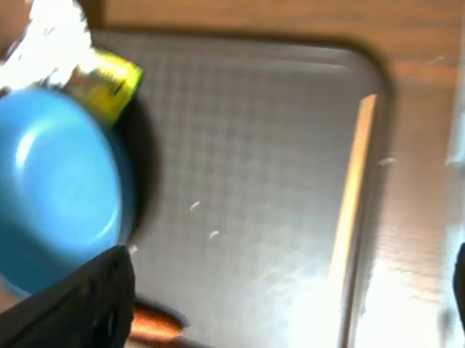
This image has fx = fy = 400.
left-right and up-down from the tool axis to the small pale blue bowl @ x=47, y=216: 26 centimetres left, 19 centimetres down
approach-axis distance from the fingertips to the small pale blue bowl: 28 centimetres
